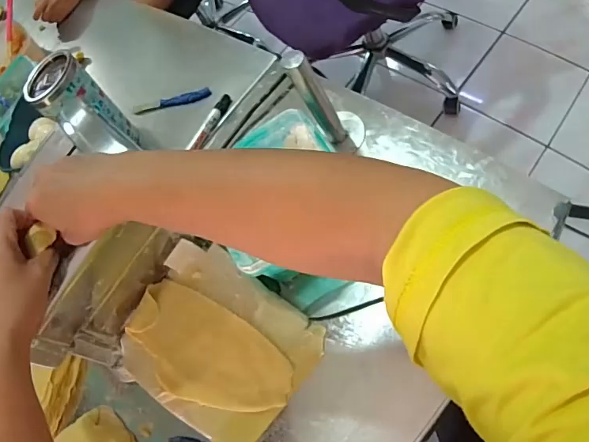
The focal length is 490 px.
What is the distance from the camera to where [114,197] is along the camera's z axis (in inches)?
13.18

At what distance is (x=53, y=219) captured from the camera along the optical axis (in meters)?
0.36

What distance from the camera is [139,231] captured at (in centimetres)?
44.5

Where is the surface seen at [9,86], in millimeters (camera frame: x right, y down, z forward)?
(-588, -261, 837)

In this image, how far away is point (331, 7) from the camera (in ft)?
3.10

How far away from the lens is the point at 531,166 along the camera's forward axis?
1102mm

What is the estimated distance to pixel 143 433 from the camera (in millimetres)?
528

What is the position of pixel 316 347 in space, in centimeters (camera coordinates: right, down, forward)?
(2.1, 13.1, 49.5)

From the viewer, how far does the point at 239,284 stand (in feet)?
1.64

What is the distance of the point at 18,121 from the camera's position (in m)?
0.73

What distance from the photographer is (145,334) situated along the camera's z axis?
50.0cm
